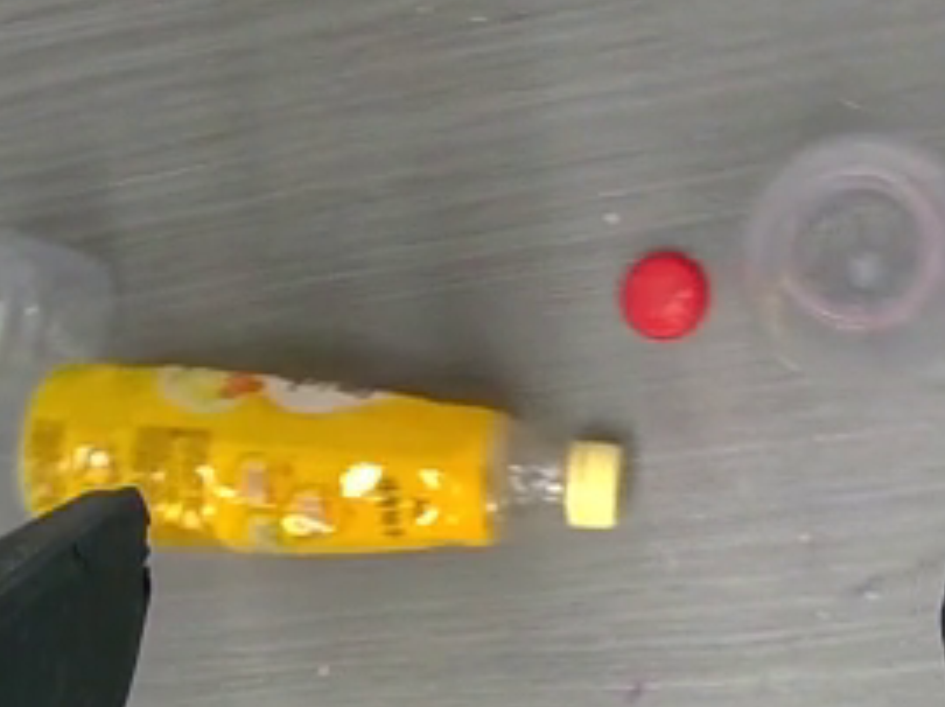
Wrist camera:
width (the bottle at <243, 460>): 6.0 cm.
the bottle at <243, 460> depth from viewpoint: 47.9 cm.
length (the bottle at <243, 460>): 21.5 cm.
